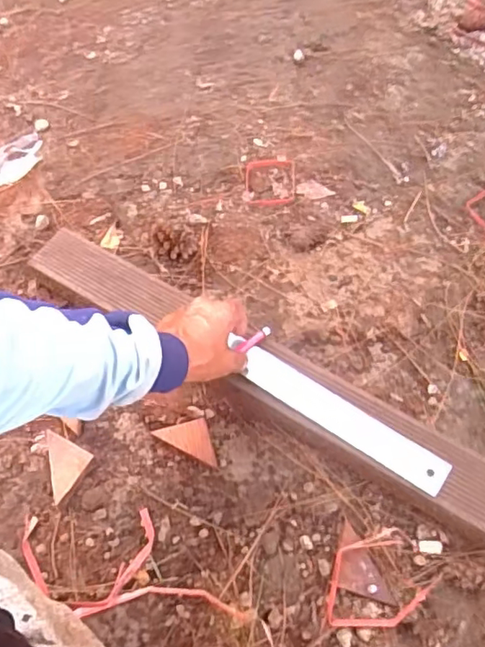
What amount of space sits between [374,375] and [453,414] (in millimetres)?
94

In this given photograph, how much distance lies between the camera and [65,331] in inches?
15.30

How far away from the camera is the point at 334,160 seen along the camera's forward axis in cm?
82.4

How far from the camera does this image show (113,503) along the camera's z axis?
22.74 inches

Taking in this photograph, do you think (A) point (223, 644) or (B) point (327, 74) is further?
(B) point (327, 74)

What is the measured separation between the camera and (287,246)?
2.450ft

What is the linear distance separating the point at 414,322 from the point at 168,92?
54.2 centimetres

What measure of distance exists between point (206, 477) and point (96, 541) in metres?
0.126

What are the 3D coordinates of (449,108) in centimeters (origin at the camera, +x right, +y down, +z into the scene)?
(30.4, -31.5, 86.2)

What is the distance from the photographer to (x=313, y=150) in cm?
83.5

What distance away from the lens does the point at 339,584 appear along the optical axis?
0.528 metres

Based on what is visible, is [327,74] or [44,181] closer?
[44,181]

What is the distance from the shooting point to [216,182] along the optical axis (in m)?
0.819

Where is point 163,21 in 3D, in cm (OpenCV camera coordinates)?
(-13.8, -52.1, 102.2)

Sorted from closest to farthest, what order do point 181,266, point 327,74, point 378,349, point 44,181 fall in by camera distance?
point 378,349
point 181,266
point 44,181
point 327,74

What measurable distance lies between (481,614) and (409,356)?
0.893 ft

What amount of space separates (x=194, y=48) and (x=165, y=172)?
0.947 ft

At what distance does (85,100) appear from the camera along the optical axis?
924mm

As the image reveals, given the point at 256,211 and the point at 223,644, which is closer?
the point at 223,644

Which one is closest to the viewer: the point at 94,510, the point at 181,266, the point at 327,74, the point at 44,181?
the point at 94,510

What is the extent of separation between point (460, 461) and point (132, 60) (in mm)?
815

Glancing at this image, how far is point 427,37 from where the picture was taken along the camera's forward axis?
971mm

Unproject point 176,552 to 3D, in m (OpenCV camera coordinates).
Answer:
(-0.066, 0.226, 0.553)
